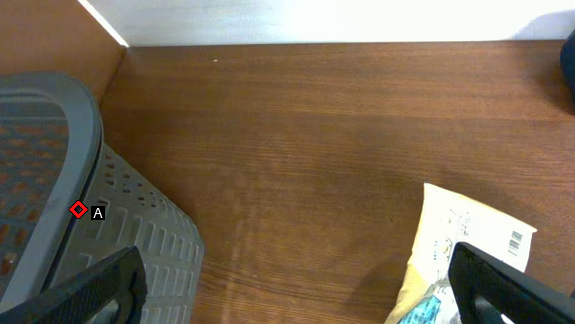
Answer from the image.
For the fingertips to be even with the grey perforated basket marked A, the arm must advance 72 millimetres.
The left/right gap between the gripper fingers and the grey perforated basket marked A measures 126 millimetres left.
